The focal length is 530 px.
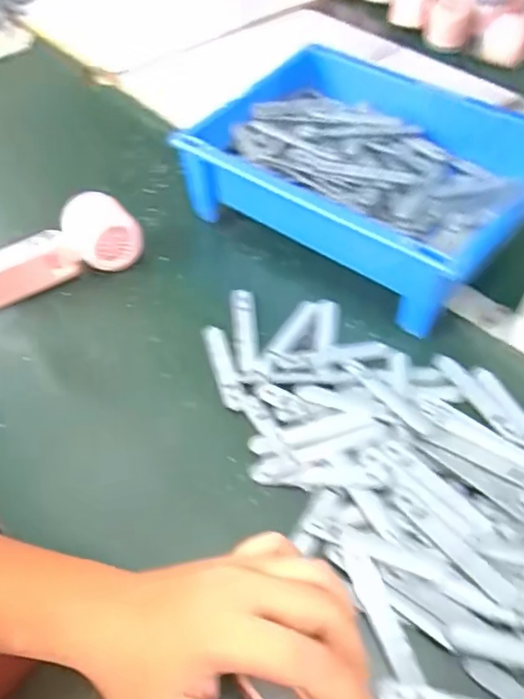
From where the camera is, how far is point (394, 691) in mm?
281

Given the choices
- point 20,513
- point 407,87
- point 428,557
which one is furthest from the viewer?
point 407,87

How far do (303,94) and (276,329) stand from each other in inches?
10.74

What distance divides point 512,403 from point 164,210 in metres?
0.406

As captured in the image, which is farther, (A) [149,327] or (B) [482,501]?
(A) [149,327]

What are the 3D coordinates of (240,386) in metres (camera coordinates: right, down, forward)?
(-0.018, 0.032, 0.438)

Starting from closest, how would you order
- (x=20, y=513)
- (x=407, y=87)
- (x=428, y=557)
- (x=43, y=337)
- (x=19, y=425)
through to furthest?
(x=428, y=557)
(x=20, y=513)
(x=19, y=425)
(x=43, y=337)
(x=407, y=87)

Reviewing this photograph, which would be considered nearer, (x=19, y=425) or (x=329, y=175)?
(x=19, y=425)

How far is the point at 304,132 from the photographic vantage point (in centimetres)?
55.2

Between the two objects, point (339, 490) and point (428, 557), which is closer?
point (428, 557)

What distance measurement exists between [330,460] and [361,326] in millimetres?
150

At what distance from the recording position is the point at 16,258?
498 millimetres

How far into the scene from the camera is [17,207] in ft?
2.206

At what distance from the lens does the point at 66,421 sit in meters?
0.422

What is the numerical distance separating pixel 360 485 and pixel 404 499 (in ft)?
0.102

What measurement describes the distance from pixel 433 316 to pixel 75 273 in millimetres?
340

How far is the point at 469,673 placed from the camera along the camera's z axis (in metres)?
0.288

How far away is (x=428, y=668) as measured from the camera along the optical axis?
0.290m

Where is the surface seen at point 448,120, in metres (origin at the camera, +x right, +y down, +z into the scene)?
(0.175, -0.212, 0.542)

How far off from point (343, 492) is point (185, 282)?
0.884 feet

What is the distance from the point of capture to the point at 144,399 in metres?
0.433

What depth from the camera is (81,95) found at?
0.822 m

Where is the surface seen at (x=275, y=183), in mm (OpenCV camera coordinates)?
(11, -140, 484)
